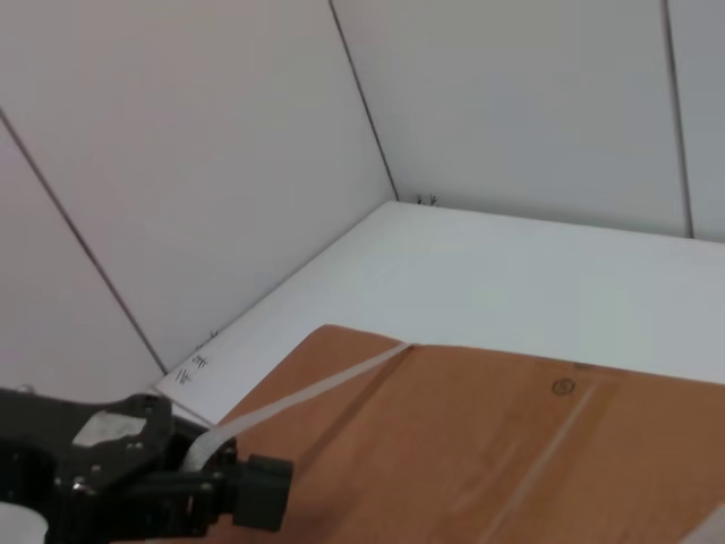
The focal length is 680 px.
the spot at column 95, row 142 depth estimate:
0.711 metres.
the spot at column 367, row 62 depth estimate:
0.871 metres.
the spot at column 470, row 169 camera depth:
0.844 metres.
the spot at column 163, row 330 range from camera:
0.814 metres.
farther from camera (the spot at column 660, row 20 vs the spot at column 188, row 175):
The spot at column 188, row 175.
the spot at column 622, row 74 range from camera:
0.607 metres.
